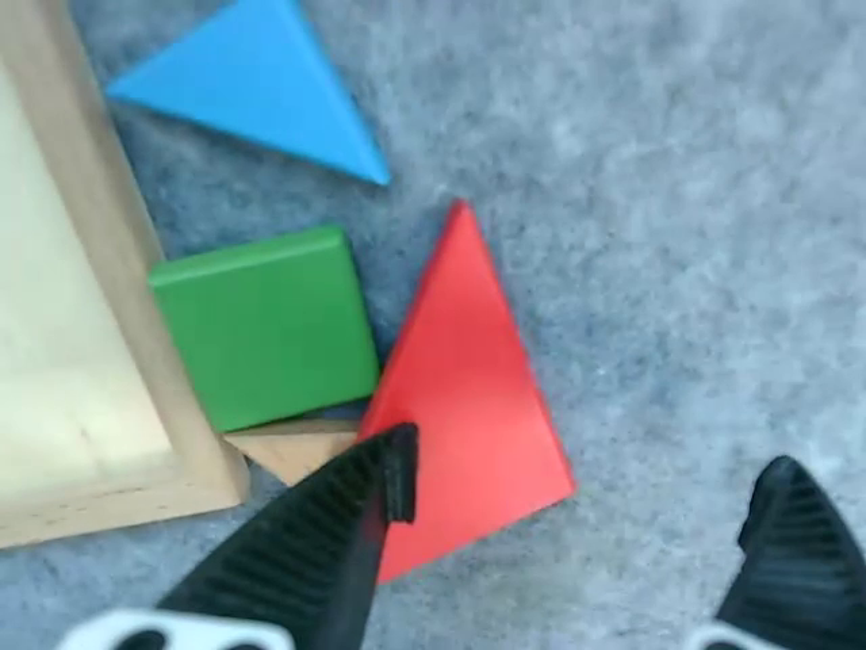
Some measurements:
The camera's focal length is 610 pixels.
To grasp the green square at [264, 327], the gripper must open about 3.6 cm.
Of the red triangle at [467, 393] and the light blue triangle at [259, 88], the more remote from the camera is the red triangle.
